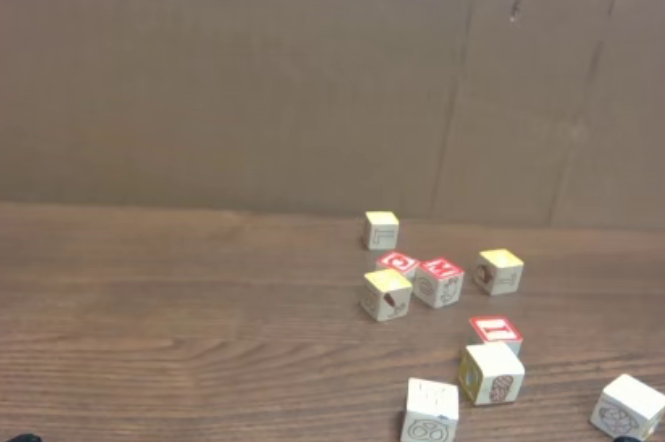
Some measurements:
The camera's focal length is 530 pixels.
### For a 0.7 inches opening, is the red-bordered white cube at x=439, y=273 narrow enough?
No

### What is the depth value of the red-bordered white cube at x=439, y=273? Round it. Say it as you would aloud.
Eighteen inches

